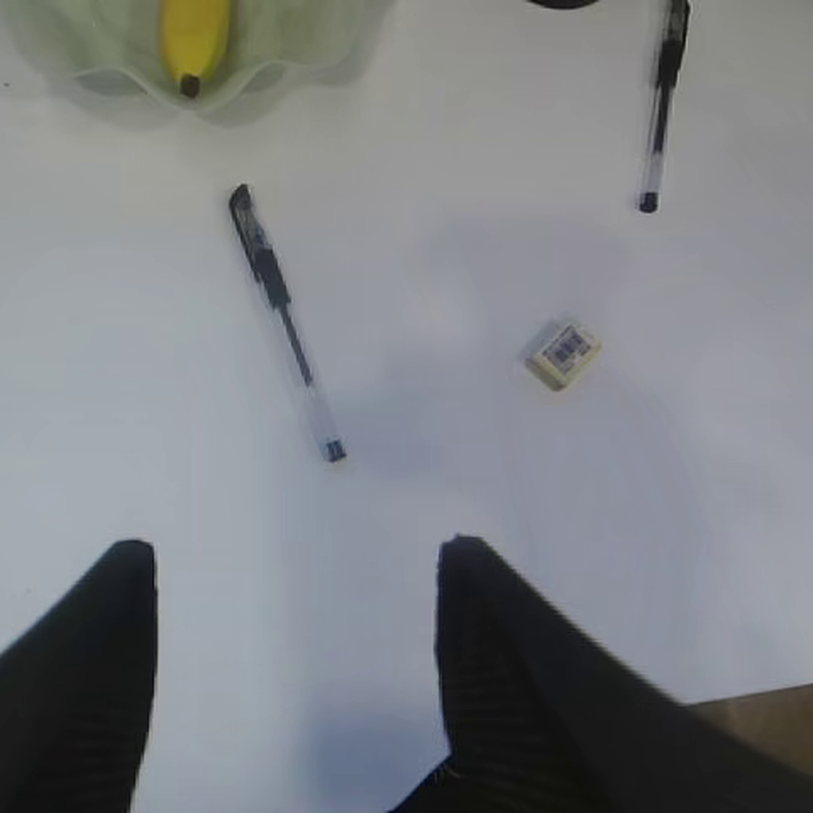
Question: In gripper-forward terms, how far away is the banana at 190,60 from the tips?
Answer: 33.4 cm

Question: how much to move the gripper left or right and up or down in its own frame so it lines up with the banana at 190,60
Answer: left: 5.0 cm; up: 7.1 cm

